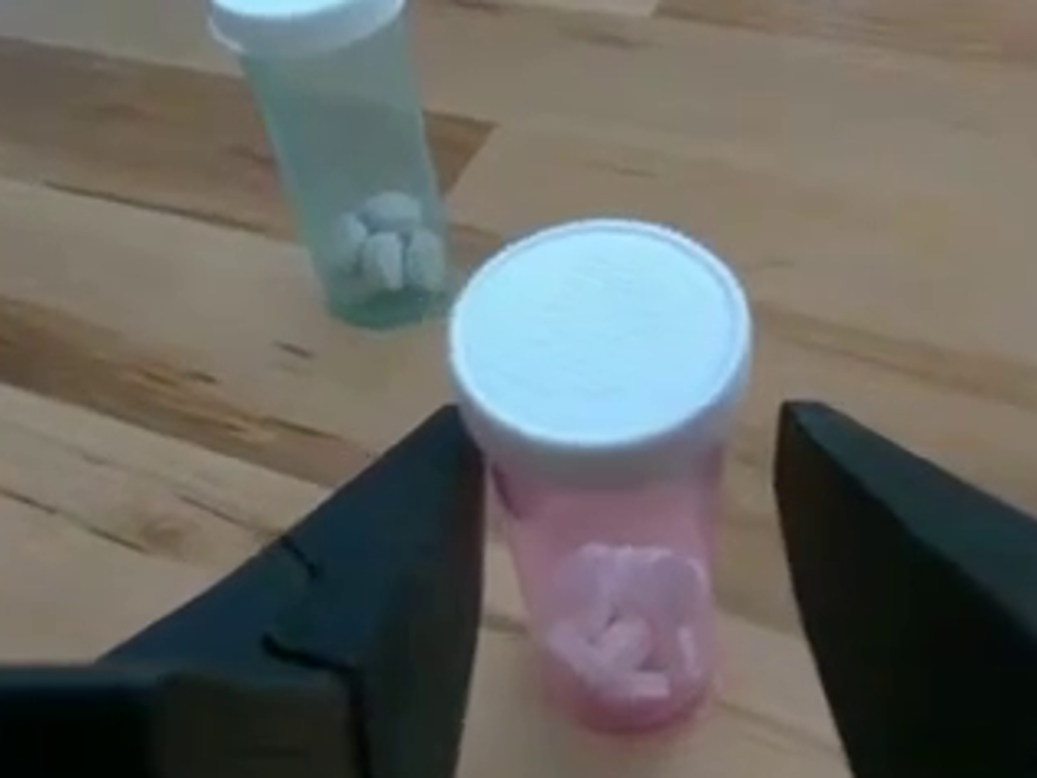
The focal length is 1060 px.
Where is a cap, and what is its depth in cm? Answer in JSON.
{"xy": [603, 341], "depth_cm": 8.9}
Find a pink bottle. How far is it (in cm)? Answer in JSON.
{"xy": [606, 573], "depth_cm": 10.0}
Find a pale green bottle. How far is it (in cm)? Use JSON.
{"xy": [338, 132], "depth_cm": 15.0}
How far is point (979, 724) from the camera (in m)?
0.067
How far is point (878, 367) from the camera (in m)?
0.164
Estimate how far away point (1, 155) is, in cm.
22.4
